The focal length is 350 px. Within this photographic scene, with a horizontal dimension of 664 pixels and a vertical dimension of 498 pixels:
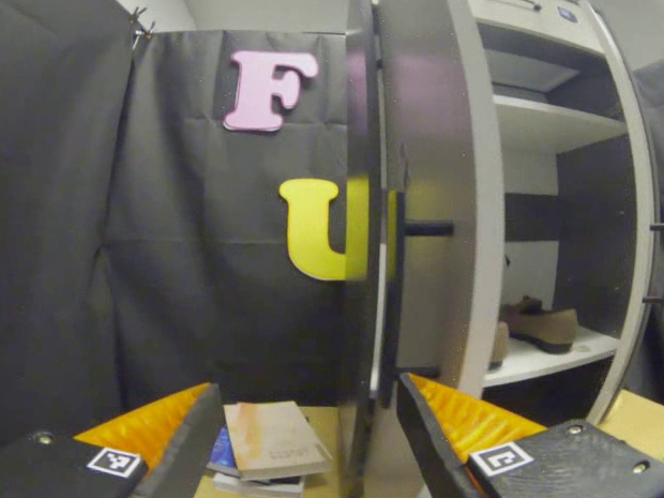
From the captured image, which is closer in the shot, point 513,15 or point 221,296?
point 513,15

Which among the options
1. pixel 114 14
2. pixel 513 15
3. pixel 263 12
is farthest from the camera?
pixel 263 12

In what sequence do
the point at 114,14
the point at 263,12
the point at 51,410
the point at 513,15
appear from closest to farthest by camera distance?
the point at 513,15, the point at 51,410, the point at 114,14, the point at 263,12

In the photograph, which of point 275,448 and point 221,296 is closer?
point 275,448

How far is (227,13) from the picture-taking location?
2.06 m

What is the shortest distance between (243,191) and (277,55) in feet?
1.88

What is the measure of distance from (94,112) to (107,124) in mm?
65

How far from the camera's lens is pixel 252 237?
996 mm

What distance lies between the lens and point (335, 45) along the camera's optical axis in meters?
1.03

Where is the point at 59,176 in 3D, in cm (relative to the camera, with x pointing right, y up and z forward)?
(-70.9, 19.6, 66.5)

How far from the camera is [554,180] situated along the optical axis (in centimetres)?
73.3

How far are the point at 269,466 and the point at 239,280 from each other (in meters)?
0.62

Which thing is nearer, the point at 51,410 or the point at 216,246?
the point at 51,410

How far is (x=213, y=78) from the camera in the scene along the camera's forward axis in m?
0.96

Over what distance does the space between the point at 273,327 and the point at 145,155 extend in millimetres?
725

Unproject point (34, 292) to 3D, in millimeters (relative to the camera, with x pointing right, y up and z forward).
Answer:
(-694, -146, 579)

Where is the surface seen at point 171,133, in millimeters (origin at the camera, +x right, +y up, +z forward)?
(-506, 410, 940)

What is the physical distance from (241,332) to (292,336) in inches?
6.20

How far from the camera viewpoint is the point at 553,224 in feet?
2.44

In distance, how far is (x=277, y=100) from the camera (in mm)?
1010

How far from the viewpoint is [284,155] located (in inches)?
39.72

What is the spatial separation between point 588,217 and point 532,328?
317 millimetres

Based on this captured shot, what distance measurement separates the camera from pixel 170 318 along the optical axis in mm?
935
